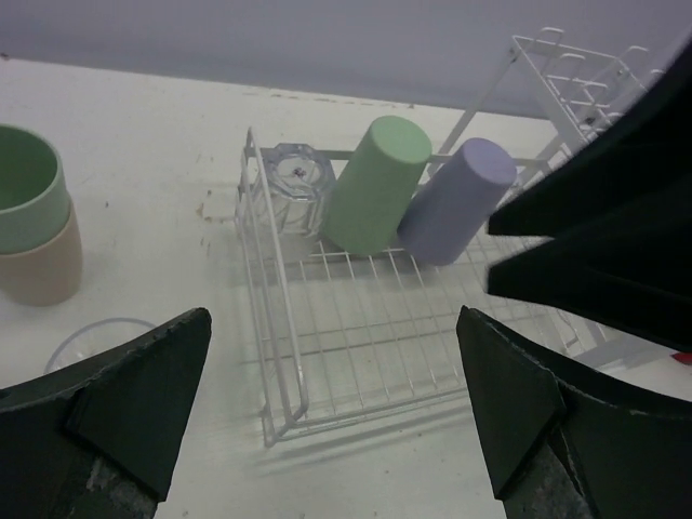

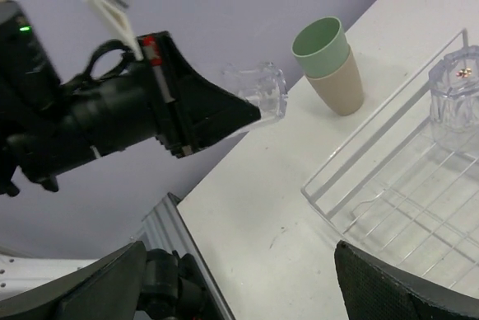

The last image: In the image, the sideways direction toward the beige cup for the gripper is right.
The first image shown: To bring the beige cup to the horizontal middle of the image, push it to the right.
